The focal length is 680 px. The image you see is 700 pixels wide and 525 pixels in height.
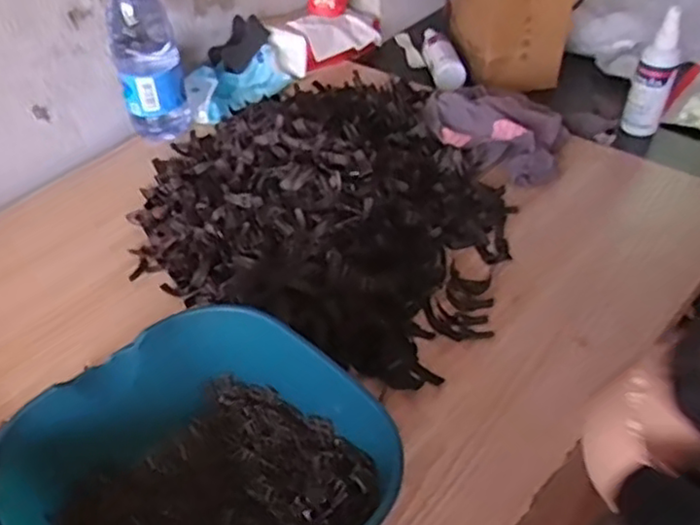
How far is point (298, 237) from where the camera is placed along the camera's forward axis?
569mm

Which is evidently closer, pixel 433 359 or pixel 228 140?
pixel 433 359

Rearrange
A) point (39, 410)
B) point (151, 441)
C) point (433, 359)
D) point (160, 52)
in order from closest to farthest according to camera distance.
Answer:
point (39, 410) < point (151, 441) < point (433, 359) < point (160, 52)

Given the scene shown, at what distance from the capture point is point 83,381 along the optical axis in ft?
1.40

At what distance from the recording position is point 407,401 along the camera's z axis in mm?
498

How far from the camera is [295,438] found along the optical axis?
1.444 ft

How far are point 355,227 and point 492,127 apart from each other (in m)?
0.20

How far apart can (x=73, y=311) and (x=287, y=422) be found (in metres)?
0.26

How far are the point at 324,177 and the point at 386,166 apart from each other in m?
0.06

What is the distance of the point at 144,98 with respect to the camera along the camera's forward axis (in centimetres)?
75.9

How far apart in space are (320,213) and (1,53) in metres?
0.37

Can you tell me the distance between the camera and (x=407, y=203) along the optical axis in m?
0.64

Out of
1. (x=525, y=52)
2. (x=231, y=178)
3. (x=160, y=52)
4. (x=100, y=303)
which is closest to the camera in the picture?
(x=100, y=303)

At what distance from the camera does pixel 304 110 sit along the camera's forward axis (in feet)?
2.33

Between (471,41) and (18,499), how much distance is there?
748 mm

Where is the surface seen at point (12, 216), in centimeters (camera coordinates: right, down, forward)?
(-36.6, -4.9, 72.3)

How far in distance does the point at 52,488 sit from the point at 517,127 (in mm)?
522

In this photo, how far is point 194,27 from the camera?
0.85 m

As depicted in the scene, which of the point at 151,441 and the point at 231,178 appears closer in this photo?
the point at 151,441

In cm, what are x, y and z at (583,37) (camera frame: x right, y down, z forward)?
(30.0, -28.7, 92.3)

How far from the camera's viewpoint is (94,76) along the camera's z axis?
764 millimetres

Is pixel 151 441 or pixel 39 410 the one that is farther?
pixel 151 441

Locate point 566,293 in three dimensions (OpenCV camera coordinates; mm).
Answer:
(185, 28, 590)
